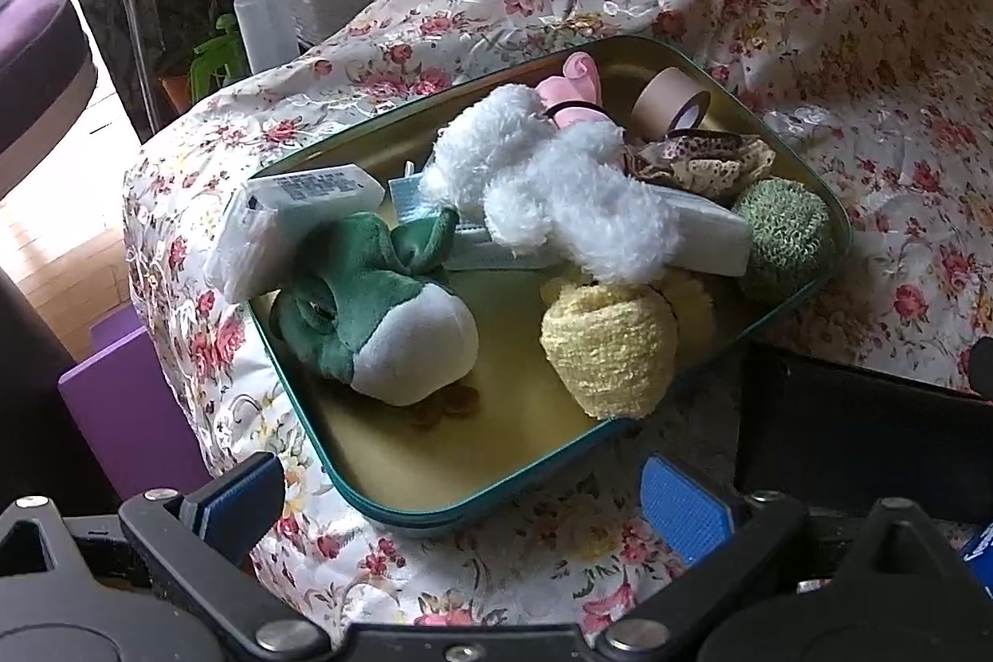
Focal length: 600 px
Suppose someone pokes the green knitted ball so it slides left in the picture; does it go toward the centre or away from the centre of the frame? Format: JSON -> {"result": "toward the centre"}
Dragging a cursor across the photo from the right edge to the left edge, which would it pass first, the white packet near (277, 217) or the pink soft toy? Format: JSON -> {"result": "the pink soft toy"}
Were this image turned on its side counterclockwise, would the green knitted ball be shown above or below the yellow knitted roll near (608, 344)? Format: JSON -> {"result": "above"}
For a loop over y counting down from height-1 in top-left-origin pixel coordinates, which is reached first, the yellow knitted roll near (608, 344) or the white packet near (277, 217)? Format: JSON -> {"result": "the yellow knitted roll"}
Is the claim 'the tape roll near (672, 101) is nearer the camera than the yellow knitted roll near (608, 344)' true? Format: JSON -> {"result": "no"}
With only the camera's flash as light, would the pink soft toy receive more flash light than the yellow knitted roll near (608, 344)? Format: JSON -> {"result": "no"}
